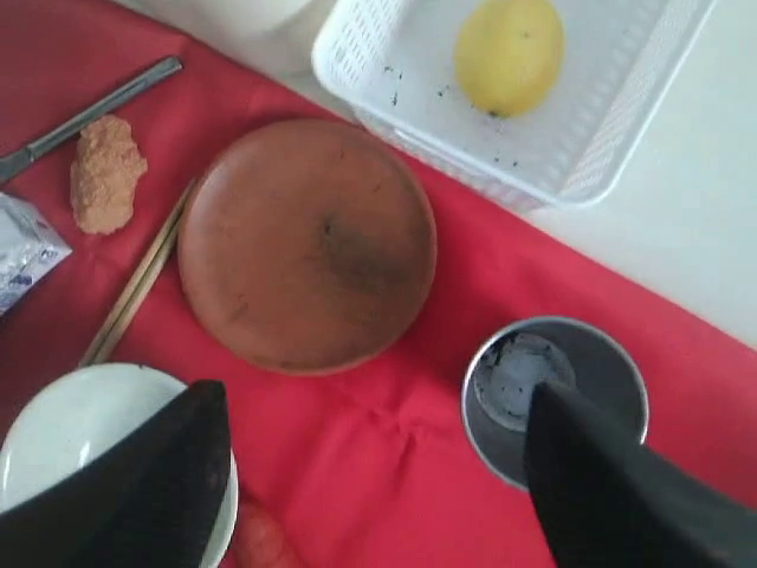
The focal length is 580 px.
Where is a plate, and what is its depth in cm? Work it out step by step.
Position in the image: (308, 243)
Endpoints: (222, 345), (392, 154)
Size in pixels = √((392 - 222)² + (345 - 154)²) = 256 px
Physical size ≈ 14.6 cm
Distance = focal length × physical size / size in pixels = 580 × 14.6 / 256 = 33.1 cm
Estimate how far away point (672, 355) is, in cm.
30.8
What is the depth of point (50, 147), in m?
0.369
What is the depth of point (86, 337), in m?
0.355
